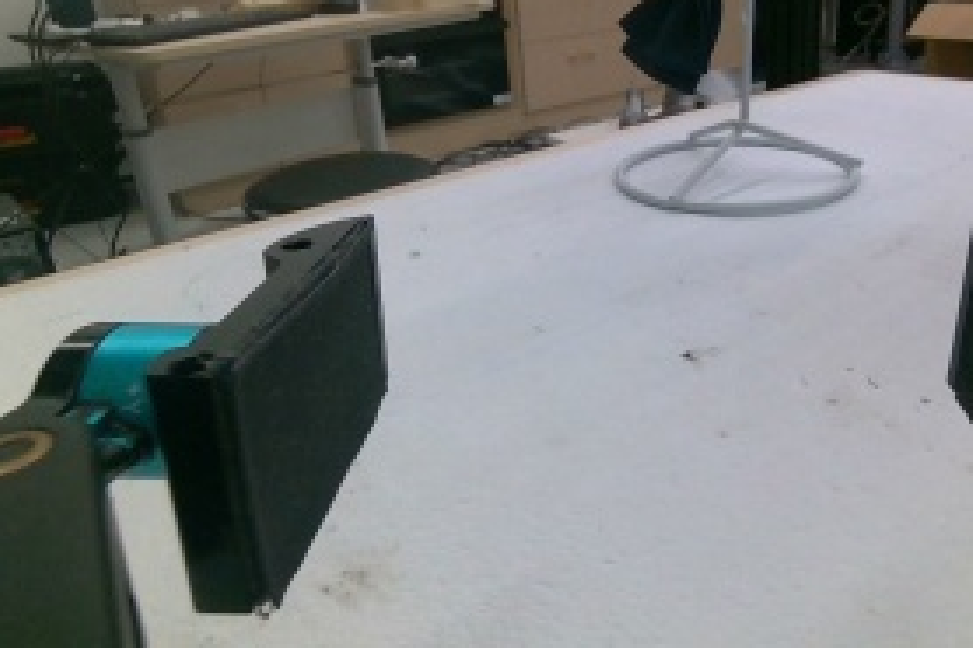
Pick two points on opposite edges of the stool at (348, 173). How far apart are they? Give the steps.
Actual span ≈ 27.6 cm
Opposite edges: (247, 199), (409, 158)
Span in pixels = √((409 − 247)² + (199 − 158)²) = 167 px
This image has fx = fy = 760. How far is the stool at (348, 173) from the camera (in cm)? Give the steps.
Distance from the camera = focal length × actual span / span in pixels = 760 × 27.6 / 167 = 125.6 cm
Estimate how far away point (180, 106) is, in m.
2.328
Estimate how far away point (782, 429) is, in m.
0.213
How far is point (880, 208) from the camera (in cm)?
37.3
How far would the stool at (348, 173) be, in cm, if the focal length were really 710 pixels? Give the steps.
Distance from the camera = focal length × actual span / span in pixels = 710 × 27.6 / 167 = 117.3 cm
